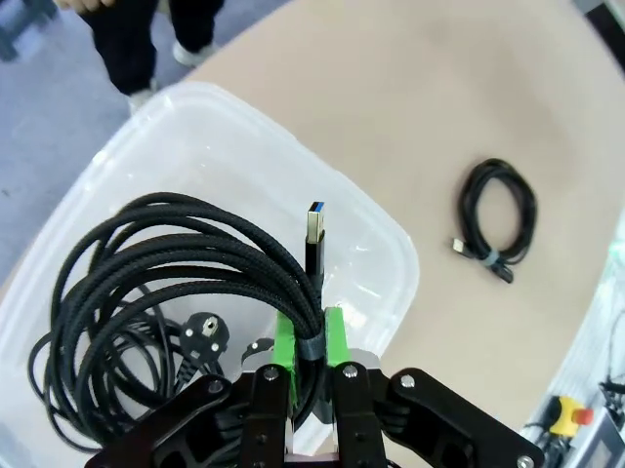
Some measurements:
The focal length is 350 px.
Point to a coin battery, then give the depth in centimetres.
There isn't a coin battery in this view.
Point to the bin, then give the depth in centimetres.
(386, 239), 23 cm
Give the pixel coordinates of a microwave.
I can't find the microwave in this picture.
What's the distance from my viewpoint to the round power plug at pixel (207, 334) in centimetres? No need to be exact.
23 cm.
Which is farther out, point (521, 227) or point (30, 380)?
Point (521, 227).
